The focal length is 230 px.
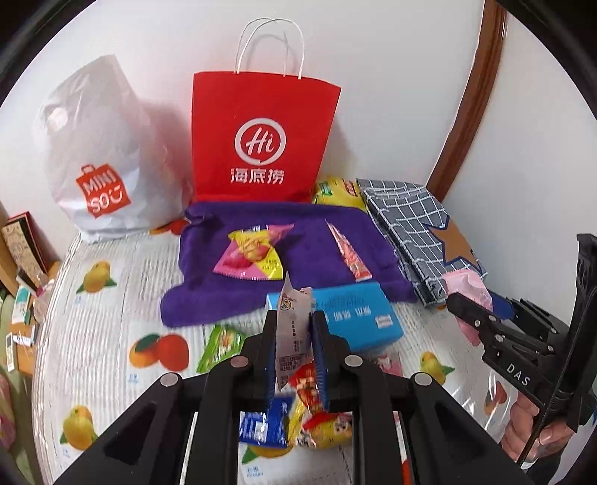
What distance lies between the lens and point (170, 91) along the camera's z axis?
29.3 cm

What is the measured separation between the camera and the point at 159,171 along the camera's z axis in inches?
12.07

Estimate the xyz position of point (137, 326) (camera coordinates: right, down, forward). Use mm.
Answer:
(-206, 89, 242)

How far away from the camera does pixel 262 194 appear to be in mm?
410

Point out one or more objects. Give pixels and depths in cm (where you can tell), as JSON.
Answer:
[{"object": "blue pack", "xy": [358, 317], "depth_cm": 25.1}, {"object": "purple towel", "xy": [309, 242], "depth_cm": 41.0}, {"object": "white snack packet", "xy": [292, 332], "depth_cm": 11.1}, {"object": "blue packet", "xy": [265, 421], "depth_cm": 19.0}, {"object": "white Miniso plastic bag", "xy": [100, 160]}, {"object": "grey checked cloth", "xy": [414, 227], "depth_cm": 47.9}]

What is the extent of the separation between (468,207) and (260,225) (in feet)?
2.011

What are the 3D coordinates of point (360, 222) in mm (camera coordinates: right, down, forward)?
(136, -75, 450)

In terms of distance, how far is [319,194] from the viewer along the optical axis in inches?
18.22

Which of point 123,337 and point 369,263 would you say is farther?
point 369,263

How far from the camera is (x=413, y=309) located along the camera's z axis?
34.8cm

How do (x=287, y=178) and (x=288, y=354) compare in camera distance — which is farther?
(x=287, y=178)

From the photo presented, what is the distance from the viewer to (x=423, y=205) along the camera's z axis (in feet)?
1.684

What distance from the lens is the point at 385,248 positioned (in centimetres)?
39.0

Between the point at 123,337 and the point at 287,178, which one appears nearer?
the point at 123,337

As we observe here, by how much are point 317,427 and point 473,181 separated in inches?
28.53

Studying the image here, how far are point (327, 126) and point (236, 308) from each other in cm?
31.2

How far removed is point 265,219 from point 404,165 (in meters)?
0.445

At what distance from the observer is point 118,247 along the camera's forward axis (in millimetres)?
320
